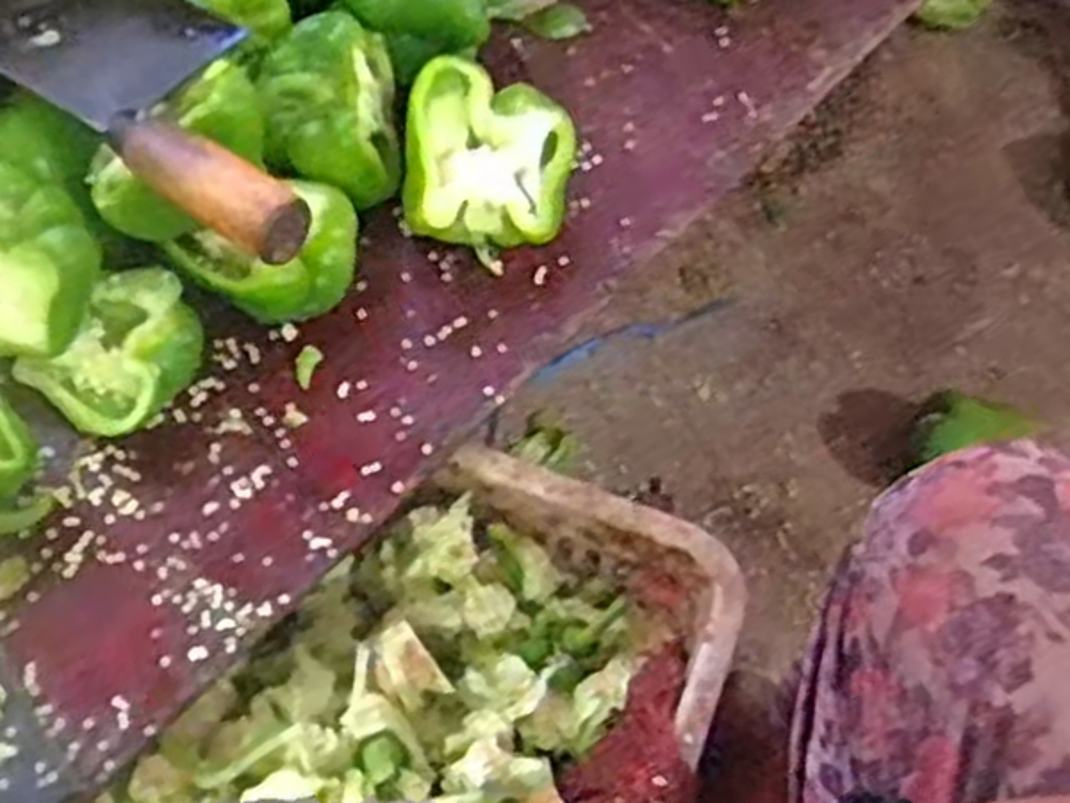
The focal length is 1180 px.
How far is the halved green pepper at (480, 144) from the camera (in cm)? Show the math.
Edges: (480, 64), (480, 255)
Actual size ≈ 10.1 cm
Apparent size = 255 - 64 = 191 px
Distance from the camera = focal length × actual size / apparent size = 1180 × 10.1 / 191 = 62.4 cm
